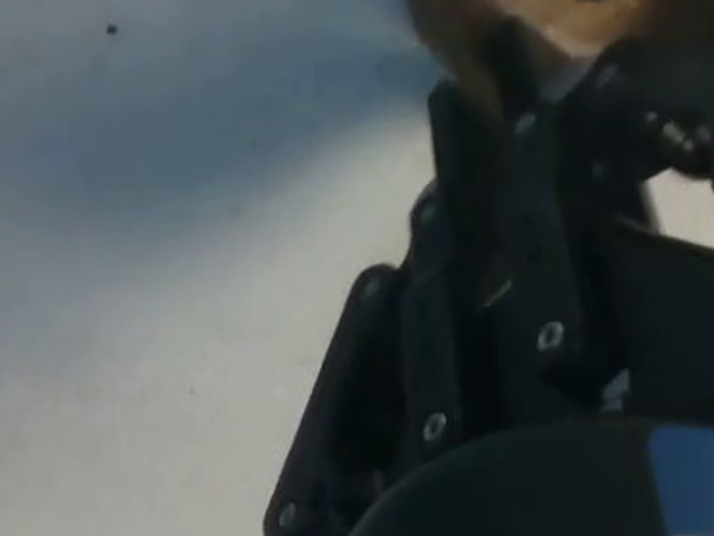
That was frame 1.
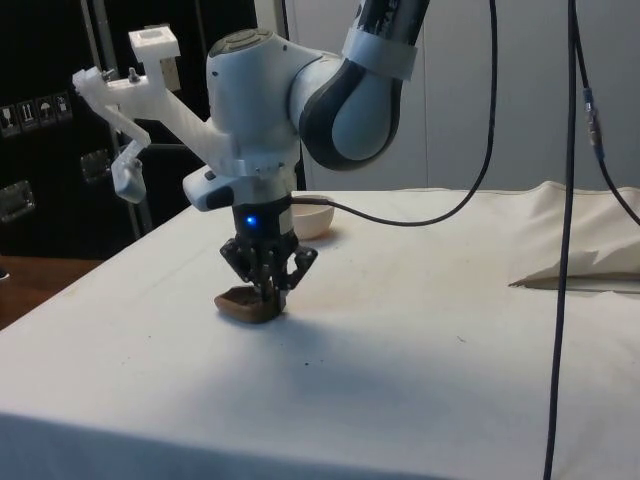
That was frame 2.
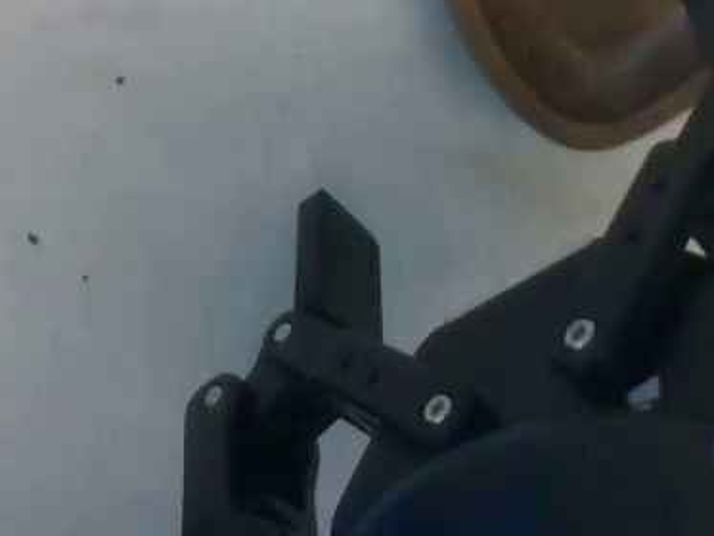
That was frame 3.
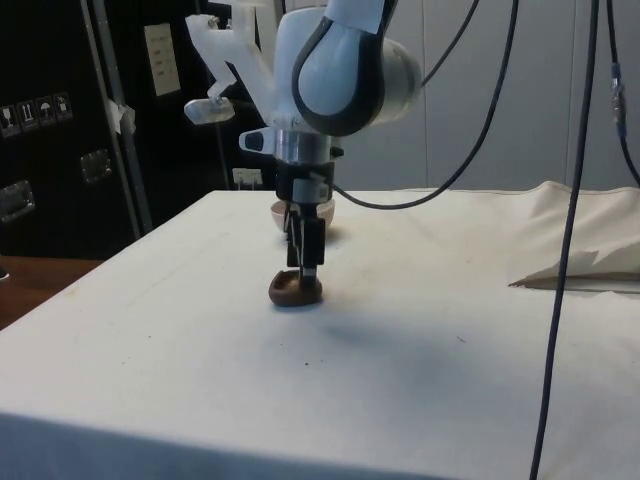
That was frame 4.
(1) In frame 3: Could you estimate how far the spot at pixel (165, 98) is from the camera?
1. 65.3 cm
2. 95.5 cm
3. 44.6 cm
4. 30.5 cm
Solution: 4
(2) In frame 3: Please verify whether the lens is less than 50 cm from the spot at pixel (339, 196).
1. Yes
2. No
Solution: 1
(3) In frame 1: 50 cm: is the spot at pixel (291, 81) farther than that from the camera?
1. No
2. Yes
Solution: 1
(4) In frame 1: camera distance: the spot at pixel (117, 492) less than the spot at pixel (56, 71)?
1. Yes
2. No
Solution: 2
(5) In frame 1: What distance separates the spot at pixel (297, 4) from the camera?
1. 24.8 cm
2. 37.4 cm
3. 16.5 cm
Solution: 1
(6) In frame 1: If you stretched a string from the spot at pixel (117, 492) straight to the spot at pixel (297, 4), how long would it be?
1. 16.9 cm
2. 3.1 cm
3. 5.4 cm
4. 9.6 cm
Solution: 1
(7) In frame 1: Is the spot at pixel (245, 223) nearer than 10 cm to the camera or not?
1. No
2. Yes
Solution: 1
